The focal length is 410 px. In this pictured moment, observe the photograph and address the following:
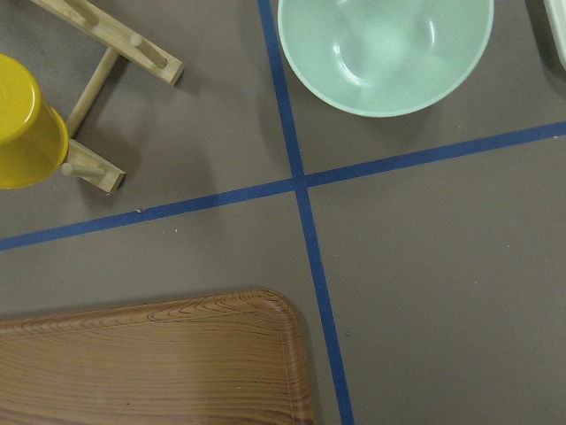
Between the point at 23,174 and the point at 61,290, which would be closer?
the point at 23,174

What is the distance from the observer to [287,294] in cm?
32.8

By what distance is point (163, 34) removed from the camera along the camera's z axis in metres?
0.339

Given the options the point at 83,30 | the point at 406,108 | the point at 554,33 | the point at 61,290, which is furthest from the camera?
the point at 61,290

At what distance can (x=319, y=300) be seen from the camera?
0.324 meters

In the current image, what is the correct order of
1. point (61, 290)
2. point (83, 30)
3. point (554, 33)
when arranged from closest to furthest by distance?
point (554, 33) → point (83, 30) → point (61, 290)

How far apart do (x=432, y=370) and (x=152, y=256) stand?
0.790 ft

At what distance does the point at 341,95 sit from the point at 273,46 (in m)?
0.078

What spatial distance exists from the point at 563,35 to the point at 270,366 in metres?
0.318

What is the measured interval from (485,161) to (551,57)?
88 millimetres

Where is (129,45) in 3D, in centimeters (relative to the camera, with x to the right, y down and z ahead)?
(-11.8, -12.9, 31.5)

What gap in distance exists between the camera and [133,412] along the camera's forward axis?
13.04 inches

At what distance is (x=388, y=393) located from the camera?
319mm

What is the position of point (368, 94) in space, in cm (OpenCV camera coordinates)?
(6.3, -8.9, 30.4)

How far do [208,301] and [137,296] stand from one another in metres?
0.066

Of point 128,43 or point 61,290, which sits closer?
point 128,43

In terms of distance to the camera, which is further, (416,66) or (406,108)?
(416,66)

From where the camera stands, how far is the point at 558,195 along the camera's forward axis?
0.301 metres

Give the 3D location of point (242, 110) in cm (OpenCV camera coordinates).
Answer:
(-3.2, -8.4, 33.1)

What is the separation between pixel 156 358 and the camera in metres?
0.329

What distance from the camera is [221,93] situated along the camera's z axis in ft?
1.093

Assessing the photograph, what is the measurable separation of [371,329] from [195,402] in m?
0.150

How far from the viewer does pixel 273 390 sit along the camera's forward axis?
1.037 ft
